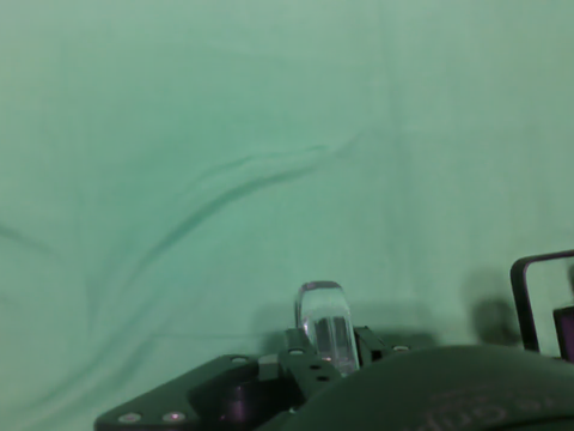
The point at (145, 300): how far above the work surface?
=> Its height is 0.000m.
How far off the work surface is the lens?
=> The camera is at 0.299m.
